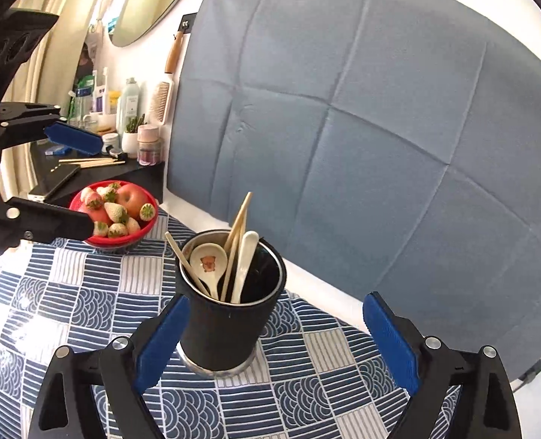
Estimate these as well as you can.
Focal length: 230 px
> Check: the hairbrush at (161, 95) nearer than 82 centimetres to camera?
Yes.
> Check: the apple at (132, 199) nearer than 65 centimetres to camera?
Yes.
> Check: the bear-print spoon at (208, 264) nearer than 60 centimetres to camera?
Yes.
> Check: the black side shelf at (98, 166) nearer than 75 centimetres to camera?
Yes.
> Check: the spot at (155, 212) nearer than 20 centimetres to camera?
No.
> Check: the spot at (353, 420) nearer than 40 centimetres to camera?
Yes.
